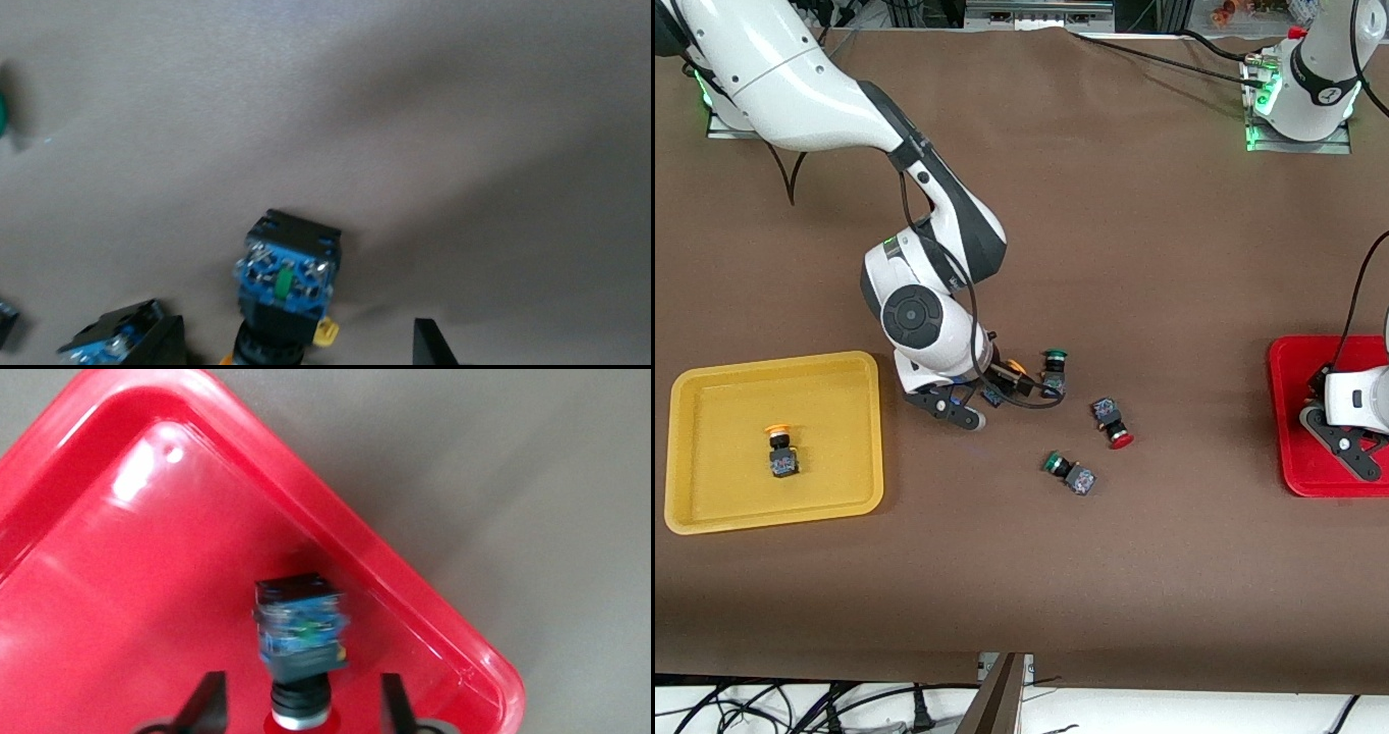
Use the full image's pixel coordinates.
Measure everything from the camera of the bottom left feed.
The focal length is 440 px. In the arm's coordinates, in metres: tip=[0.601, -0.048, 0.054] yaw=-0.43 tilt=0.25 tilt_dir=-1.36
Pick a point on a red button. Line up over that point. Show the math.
Red button: pixel (299, 643)
Going straight down, the gripper lands at: (300, 675)
Offset right in the picture ≈ 0.000 m
Offset up in the picture ≈ 0.013 m
Picture right, in the arm's axes = (cos(yaw), sin(yaw)) = (cos(-0.43), sin(-0.43)) = (0.909, -0.417)
Picture up, in the arm's axes = (-sin(yaw), cos(yaw)) = (0.417, 0.909)
Move = offset right * picture right + offset up * picture up = 0.000 * (0.909, -0.417) + 0.013 * (0.417, 0.909) = (0.005, 0.012) m
Goal = tip + move = (0.601, -0.048) + (0.005, 0.012) = (0.606, -0.036) m
Distance to move = sqrt(0.005^2 + 0.012^2) = 0.013 m
Lined up before moving (within 0.02 m)? 0.013 < 0.02, so yes
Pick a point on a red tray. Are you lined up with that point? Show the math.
Red tray: pixel (104, 627)
Going straight down, the gripper lands at: (300, 675)
Offset right in the picture ≈ -0.090 m
Offset up in the picture ≈ 0.005 m
Picture right, in the arm's axes = (cos(yaw), sin(yaw)) = (cos(-0.43), sin(-0.43)) = (0.909, -0.417)
Picture up, in the arm's axes = (-sin(yaw), cos(yaw)) = (0.417, 0.909)
Move = offset right * picture right + offset up * picture up = -0.090 * (0.909, -0.417) + 0.005 * (0.417, 0.909) = (-0.080, 0.042) m
Goal = tip + move = (0.601, -0.048) + (-0.080, 0.042) = (0.521, -0.006) m
Distance to move = sqrt((-0.080)^2 + 0.042^2) = 0.090 m
Lined up (within 0.02 m)? 0.090 >= 0.02, so no
